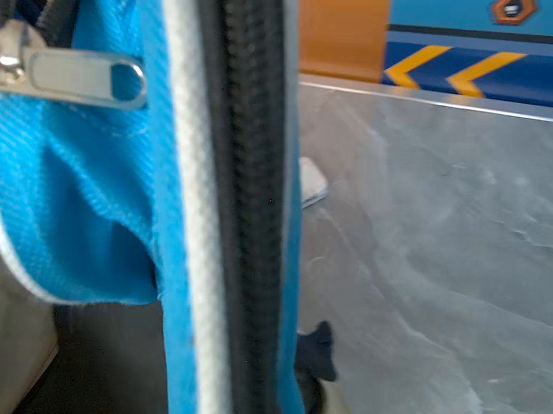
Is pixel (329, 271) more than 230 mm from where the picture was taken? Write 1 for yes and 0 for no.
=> 1
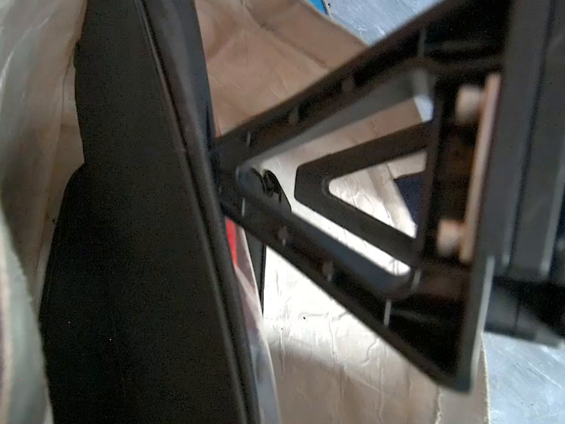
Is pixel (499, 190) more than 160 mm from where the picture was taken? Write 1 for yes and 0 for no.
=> 0
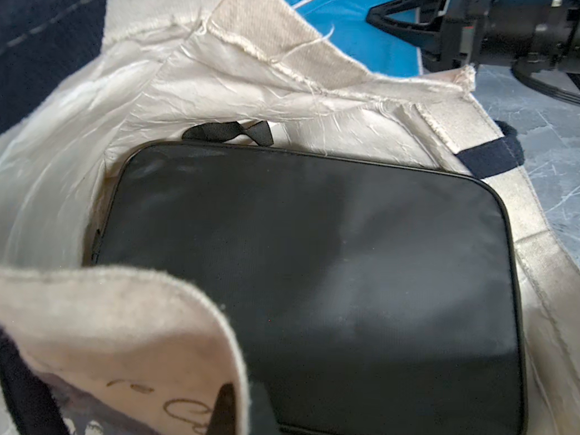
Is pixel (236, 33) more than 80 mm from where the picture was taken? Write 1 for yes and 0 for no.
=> 1
